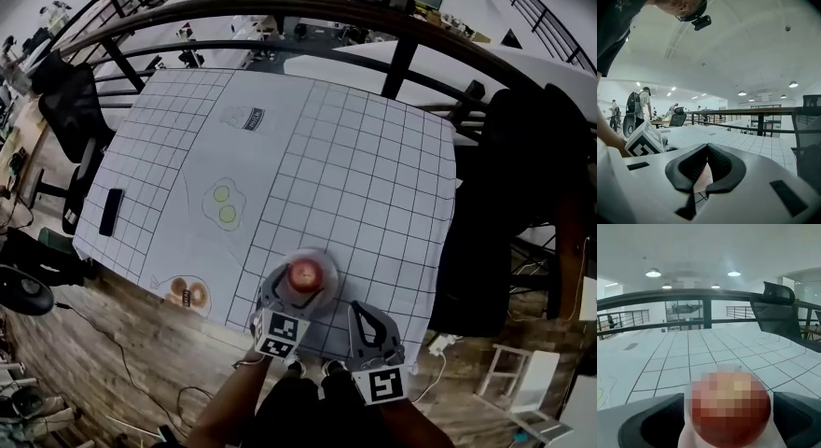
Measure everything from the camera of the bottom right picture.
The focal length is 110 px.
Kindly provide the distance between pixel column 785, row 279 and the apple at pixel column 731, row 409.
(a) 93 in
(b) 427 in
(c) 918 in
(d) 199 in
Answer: (d)
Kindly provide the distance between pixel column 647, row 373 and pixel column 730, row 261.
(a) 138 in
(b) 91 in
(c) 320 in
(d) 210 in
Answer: (d)
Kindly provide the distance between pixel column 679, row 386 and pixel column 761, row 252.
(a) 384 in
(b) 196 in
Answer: (b)
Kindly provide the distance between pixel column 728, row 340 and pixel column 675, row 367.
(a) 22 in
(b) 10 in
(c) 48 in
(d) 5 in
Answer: (b)
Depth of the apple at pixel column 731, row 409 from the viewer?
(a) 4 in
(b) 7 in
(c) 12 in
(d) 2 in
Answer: (d)
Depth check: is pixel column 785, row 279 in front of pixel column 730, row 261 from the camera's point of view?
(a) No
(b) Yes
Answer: (b)
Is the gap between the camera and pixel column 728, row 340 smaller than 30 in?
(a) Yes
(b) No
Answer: (a)
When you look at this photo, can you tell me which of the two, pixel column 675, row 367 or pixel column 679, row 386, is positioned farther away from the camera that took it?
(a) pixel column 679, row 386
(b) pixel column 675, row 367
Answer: (b)
